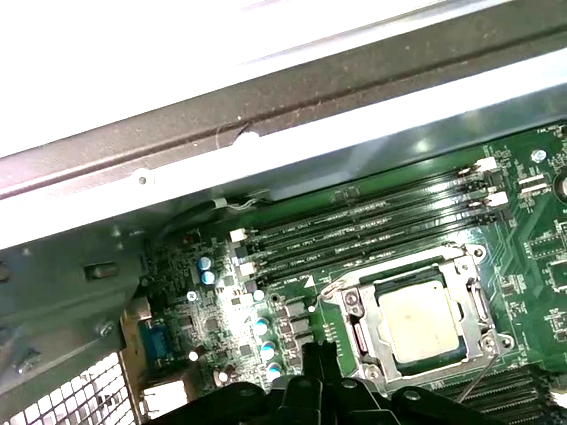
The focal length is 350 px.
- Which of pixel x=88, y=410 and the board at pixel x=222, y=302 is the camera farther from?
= board at pixel x=222, y=302
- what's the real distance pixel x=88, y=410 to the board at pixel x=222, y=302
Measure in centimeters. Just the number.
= 9
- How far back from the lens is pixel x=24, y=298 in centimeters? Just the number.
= 10
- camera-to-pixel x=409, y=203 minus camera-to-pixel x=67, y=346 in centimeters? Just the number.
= 8
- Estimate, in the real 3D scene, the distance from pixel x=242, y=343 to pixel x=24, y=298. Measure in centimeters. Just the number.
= 14
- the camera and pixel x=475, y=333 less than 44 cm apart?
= Yes
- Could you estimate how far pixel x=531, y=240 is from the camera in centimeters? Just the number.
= 21
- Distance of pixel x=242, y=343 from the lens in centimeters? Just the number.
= 22
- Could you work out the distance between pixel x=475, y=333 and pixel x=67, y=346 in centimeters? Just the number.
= 21
